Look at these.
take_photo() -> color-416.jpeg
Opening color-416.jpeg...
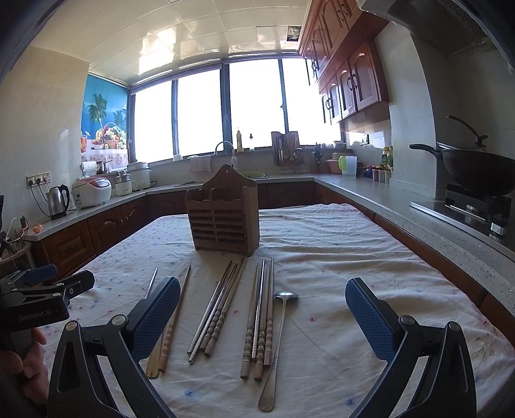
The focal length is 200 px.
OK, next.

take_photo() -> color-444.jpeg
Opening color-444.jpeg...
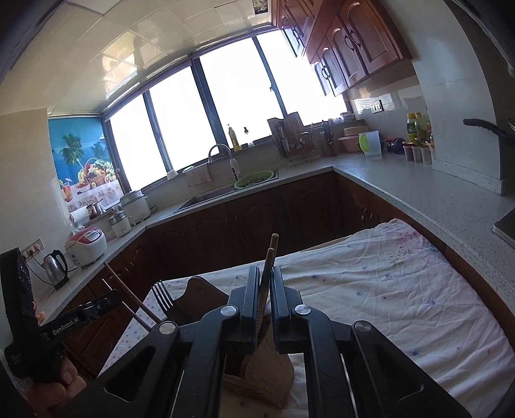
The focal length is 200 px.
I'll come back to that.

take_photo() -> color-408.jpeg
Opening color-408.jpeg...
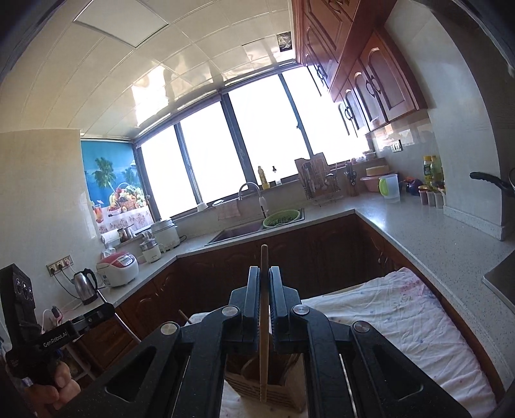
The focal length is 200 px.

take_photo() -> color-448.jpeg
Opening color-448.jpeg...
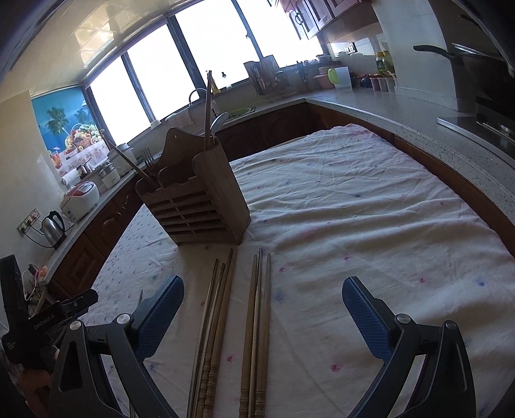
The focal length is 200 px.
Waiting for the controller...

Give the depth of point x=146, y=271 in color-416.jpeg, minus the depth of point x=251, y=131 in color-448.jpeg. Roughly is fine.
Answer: -89 cm.
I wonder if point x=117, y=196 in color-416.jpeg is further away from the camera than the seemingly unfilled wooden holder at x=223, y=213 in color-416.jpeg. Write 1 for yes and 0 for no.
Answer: 1
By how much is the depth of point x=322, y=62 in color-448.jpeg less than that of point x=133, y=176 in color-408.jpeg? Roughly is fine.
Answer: 72 cm.
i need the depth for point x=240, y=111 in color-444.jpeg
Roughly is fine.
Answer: Approximately 169 cm.
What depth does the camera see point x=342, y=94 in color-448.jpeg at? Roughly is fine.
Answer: Approximately 83 cm.
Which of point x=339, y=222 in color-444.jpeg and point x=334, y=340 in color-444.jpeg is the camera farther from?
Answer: Point x=339, y=222 in color-444.jpeg.
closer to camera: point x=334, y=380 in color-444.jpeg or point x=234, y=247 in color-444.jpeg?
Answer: Point x=334, y=380 in color-444.jpeg.
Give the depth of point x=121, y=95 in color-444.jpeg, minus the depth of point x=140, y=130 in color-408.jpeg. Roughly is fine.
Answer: -50 cm.
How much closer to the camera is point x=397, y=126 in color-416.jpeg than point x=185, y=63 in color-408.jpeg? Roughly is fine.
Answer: 42 cm.
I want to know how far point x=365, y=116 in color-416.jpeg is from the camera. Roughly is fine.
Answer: Approximately 113 cm.
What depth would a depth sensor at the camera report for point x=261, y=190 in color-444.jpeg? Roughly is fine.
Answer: Approximately 122 cm.
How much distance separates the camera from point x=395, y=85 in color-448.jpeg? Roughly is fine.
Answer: Approximately 57 cm.
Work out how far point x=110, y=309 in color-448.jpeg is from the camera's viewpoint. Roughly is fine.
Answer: Approximately 26 cm.
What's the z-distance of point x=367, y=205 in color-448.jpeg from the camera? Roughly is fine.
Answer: Approximately 25 cm.
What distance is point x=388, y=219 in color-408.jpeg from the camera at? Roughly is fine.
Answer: Approximately 80 cm.
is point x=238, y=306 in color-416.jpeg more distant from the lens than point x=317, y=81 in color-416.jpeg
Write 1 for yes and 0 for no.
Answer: 0
